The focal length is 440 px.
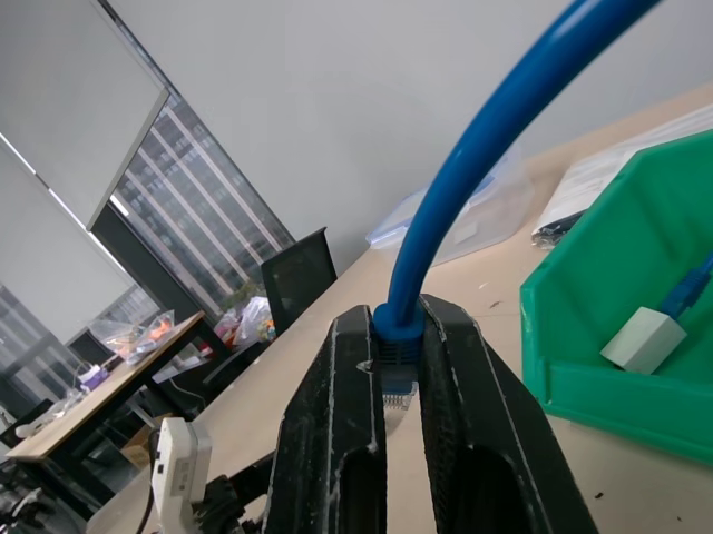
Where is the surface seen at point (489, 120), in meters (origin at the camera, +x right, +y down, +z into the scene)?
(0.019, -0.019, 0.058)

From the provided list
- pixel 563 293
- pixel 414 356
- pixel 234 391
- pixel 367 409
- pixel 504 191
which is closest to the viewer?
pixel 367 409

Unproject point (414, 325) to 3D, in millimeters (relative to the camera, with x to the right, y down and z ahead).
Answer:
(13, 11, 85)

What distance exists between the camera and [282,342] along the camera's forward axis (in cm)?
70.7

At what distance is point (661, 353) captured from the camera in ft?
0.716

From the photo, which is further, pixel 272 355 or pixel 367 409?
pixel 272 355

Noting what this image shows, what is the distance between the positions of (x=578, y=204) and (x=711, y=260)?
0.169 m

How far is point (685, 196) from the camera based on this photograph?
0.823 feet

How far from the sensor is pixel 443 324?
7.9 centimetres

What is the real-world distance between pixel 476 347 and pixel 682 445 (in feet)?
0.483

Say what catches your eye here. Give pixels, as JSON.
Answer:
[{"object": "cable", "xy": [491, 157]}]

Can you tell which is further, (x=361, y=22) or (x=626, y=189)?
(x=361, y=22)

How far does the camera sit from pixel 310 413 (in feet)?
0.215

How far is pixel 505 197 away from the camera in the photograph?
1.601 ft

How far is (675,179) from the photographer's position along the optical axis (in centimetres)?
25.3

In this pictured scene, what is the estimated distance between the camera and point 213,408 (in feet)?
2.219

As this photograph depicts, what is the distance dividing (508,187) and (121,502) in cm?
65.8

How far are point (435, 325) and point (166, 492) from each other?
232 millimetres
